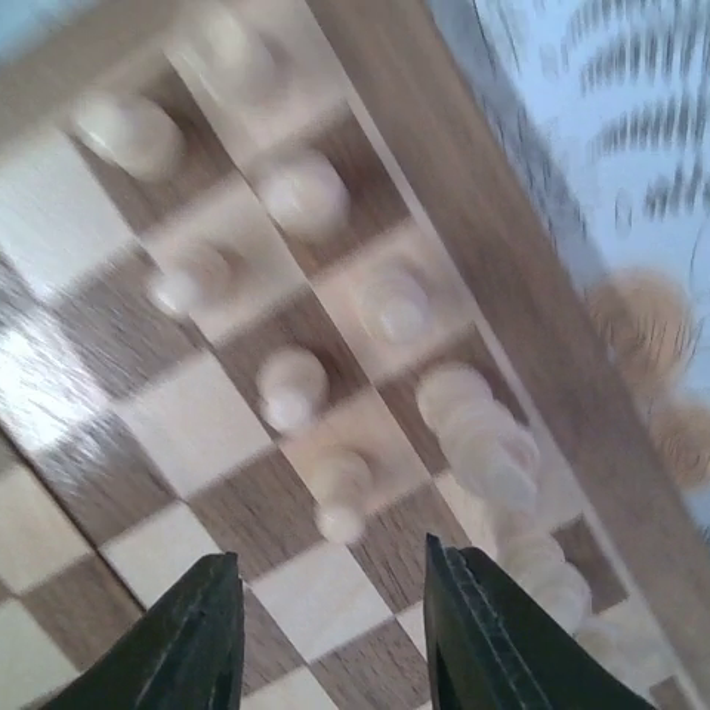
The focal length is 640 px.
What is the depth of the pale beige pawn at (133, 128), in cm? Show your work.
Actual size ≈ 1.6 cm
Endpoints: (112, 163), (150, 100)
Size in pixels = sqrt((150 - 112)^2 + (163 - 100)^2) = 74 px
Depth = focal length * actual size / size in pixels = 640 * 1.6 / 74 = 13.8 cm
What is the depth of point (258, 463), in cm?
16.8
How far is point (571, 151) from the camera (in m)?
0.173
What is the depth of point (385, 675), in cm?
18.4
